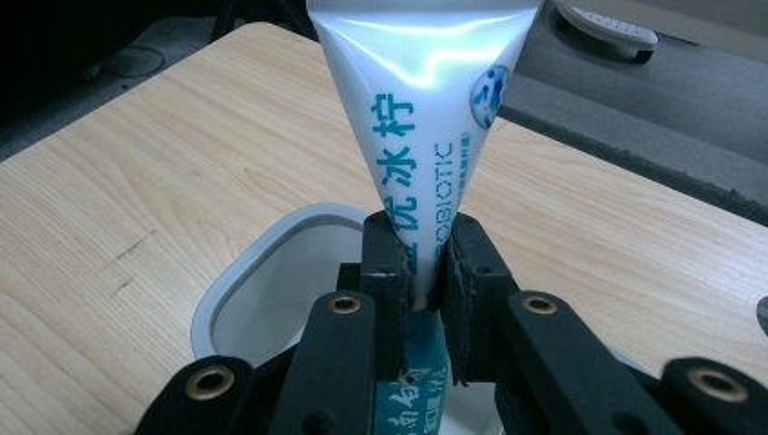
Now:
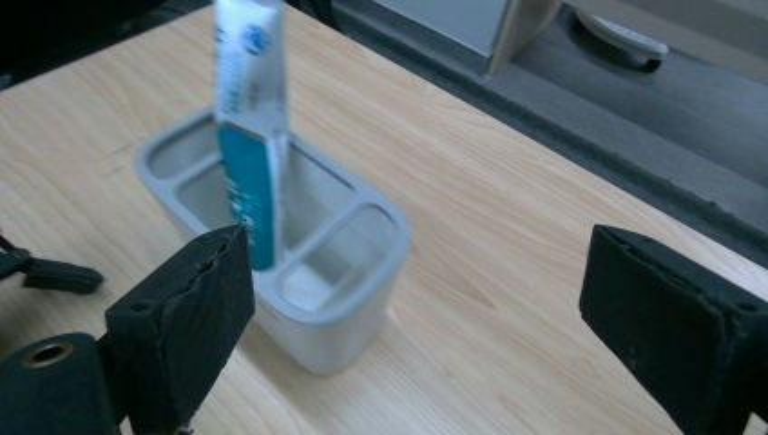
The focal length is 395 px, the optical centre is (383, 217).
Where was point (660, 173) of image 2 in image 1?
[674, 166]
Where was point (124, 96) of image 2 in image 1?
[119, 175]
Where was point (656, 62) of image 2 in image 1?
[648, 53]
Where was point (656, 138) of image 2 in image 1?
[663, 130]
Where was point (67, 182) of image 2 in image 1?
[59, 310]
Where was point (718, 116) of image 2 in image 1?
[717, 101]
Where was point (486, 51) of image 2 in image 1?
hidden
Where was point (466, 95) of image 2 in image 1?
hidden
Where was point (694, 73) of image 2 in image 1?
[685, 60]
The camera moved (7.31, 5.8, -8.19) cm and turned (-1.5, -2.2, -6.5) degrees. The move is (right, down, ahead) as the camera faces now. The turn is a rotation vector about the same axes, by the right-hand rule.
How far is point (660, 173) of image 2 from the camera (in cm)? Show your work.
In image 1: (674, 166)
Lens distortion: small
Corrected for the turn = (674, 166) rotated by (1.5, 2.2, 6.5) degrees = (704, 189)
Parallax in x = 704 − 660 = 44 px
Pixels from centre = 704 − 383 = 321 px
Depth = (focal length × move right − pixels from centre × move ahead) ÷ parallax = (395 × 7.31 − 321 × (-8.19)) ÷ 44 = (2887.45 − (-2628.99)) ÷ 44 = 5516.44 ÷ 44 = 125.4 cm
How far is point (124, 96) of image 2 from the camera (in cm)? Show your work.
In image 1: (119, 175)
Lens distortion: small
Corrected for the turn = (119, 175) rotated by (1.5, 2.2, 6.5) degrees = (146, 137)
Parallax in y = 137 − 96 = 41 px
Pixels from centre = 137 − 217 = -80 px
Depth = (focal length × move down − pixels from centre × move ahead) ÷ parallax = (395 × 5.8 − (-80) × (-8.19)) ÷ 41 = (2291 − 655.2) ÷ 41 = 1635.8 ÷ 41 = 39.9 cm
